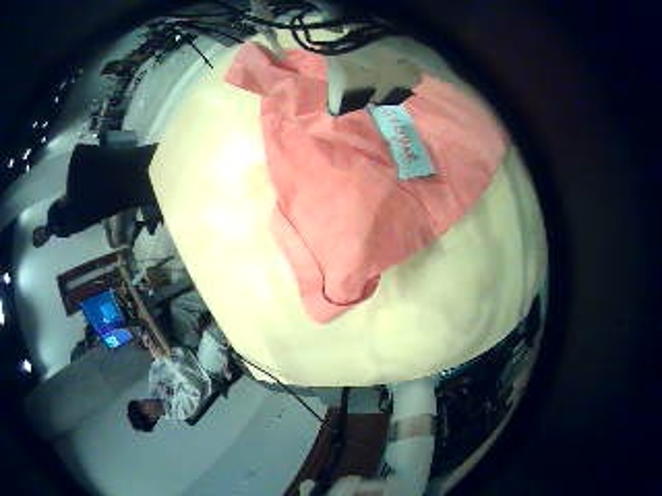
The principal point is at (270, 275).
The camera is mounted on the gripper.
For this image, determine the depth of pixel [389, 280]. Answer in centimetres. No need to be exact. 17 centimetres
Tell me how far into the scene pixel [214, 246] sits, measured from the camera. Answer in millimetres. 309 millimetres
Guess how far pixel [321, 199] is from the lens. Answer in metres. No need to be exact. 0.16 metres
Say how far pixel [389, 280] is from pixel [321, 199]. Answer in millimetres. 135 millimetres
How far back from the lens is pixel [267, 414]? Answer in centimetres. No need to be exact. 146 centimetres
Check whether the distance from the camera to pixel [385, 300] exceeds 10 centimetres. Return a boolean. true
